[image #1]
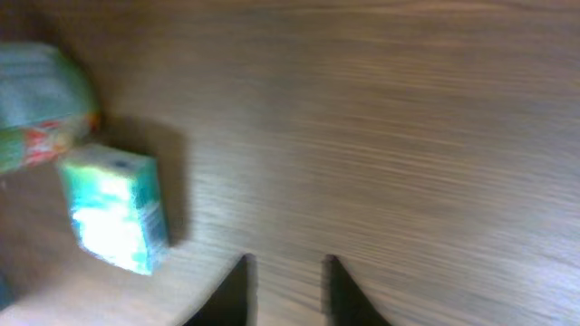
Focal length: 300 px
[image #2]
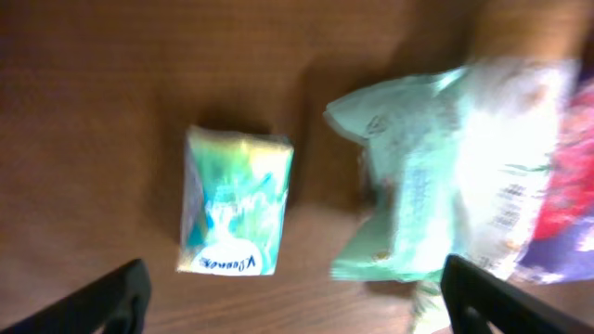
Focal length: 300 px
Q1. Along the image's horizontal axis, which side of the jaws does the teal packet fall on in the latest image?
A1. right

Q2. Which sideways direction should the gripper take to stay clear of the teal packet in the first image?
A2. right

